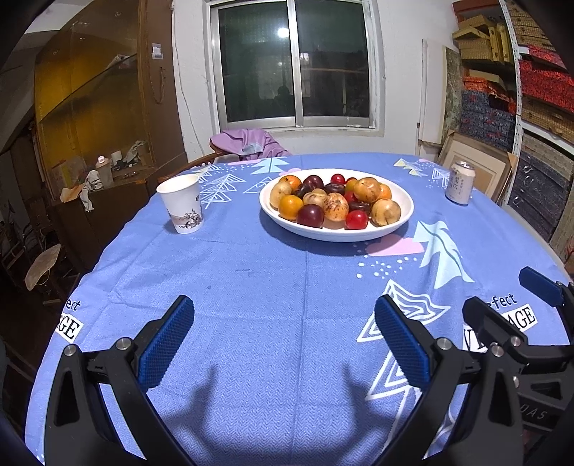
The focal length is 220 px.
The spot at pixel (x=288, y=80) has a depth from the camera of 124.5 cm.
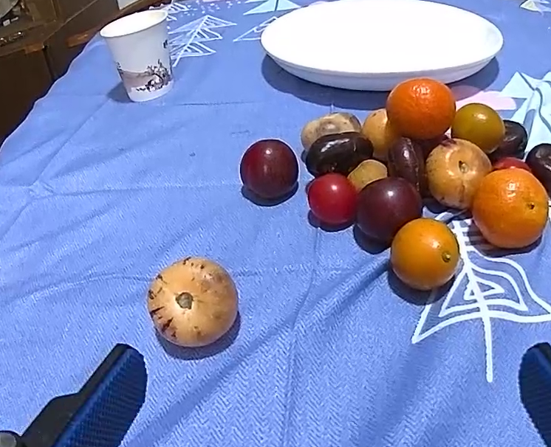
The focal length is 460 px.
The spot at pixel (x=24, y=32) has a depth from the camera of 112.3 cm.
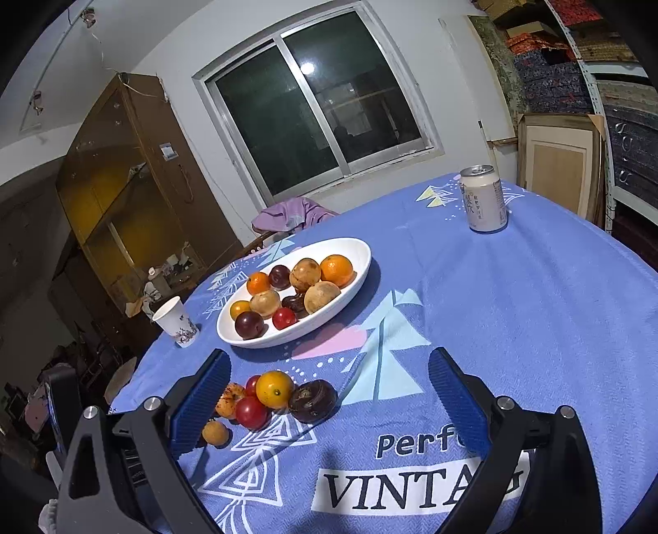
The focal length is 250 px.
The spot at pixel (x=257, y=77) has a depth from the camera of 118.1 cm.
